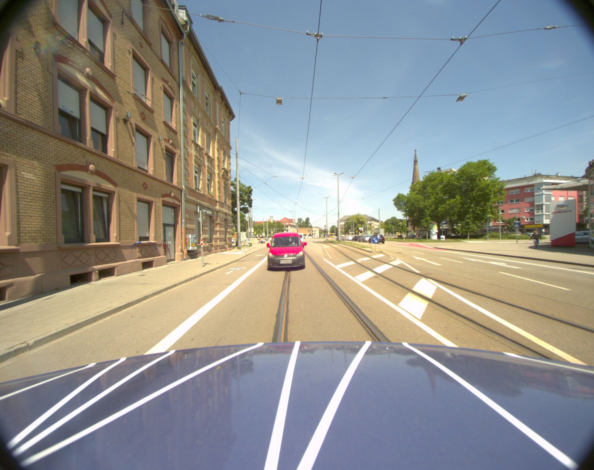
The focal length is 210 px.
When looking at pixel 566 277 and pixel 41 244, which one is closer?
pixel 41 244

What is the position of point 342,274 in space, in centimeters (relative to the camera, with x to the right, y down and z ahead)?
(185, 153, 867)

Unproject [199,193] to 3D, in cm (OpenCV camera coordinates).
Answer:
(-733, -327, 1549)

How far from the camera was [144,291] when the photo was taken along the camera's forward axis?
6547 millimetres

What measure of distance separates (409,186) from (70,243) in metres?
85.2

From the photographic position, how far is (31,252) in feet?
18.2

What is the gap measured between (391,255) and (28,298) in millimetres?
17712

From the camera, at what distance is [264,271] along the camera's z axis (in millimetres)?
10145

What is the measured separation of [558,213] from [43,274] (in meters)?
36.8

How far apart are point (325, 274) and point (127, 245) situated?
331 inches

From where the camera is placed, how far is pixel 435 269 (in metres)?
9.31

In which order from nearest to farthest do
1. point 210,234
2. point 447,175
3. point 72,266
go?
point 72,266, point 210,234, point 447,175

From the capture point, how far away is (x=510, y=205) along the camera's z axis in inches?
2521

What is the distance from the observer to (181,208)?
42.7 ft

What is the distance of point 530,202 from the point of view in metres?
60.6

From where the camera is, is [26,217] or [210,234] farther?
[210,234]

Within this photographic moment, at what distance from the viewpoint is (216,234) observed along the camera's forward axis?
19.2 meters

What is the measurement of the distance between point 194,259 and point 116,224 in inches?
261

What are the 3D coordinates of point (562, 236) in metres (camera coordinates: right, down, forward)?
(26.40, -0.06, 20.87)

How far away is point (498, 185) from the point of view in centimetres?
4874

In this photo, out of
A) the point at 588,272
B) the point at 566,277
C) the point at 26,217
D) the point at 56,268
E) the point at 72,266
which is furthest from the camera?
the point at 588,272

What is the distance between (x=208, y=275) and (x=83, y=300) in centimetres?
436
